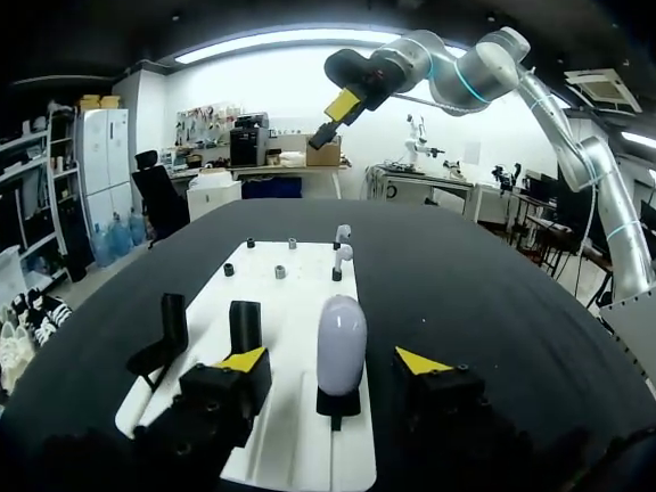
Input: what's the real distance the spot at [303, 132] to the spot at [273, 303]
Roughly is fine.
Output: 302 centimeters
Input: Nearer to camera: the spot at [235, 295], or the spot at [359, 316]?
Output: The spot at [359, 316]
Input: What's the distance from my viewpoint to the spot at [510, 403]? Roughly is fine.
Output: 10 centimeters
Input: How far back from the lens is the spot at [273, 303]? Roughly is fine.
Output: 21 centimeters
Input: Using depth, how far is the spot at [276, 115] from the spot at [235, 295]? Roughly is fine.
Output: 314 centimeters
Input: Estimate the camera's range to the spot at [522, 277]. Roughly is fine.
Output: 28 centimeters
